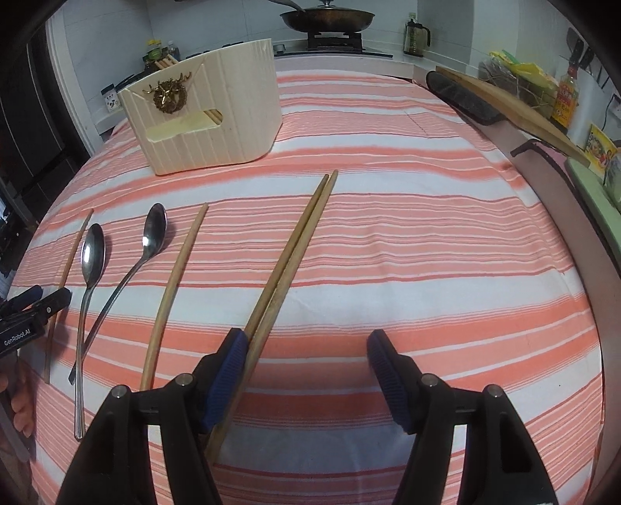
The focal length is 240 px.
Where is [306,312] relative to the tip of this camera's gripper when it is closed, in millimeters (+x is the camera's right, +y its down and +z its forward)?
(-1, -11, 6)

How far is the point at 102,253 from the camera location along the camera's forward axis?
16.1 cm

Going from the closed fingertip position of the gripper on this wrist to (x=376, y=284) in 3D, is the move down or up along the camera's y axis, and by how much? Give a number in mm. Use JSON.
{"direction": "up", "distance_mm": 27}

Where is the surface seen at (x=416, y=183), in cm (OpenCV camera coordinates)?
(9.9, -7.6, 18.9)

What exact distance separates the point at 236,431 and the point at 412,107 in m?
0.449

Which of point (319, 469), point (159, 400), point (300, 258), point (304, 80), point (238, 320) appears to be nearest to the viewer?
point (159, 400)

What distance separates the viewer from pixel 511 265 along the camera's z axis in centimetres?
13.6

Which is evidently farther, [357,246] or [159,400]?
[357,246]

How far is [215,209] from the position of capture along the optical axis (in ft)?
0.618

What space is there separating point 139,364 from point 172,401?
0.284 ft

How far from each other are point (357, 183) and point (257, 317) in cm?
13.7

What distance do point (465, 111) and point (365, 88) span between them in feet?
0.674

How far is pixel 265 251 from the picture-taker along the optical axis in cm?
16.1

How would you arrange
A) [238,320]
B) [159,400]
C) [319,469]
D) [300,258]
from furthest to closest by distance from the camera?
[300,258] → [238,320] → [319,469] → [159,400]

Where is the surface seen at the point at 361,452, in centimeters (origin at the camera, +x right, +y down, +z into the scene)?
(2.7, 9.1, 9.0)

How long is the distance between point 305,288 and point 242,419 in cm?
8.4

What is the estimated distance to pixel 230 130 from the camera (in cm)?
19.3

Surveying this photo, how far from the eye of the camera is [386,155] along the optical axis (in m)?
0.214

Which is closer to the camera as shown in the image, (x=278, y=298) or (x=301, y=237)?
(x=278, y=298)

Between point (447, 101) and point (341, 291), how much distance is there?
44.4 centimetres

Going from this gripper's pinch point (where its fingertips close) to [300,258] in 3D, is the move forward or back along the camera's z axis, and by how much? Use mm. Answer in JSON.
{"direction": "forward", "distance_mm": 25}

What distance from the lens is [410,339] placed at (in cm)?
12.0

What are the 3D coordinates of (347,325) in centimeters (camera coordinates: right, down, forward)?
(2.3, 3.2, 12.9)

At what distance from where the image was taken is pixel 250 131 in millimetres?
200

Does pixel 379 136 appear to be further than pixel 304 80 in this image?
No

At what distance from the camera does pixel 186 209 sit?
19.4cm

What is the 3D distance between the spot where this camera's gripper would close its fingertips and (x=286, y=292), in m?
0.029
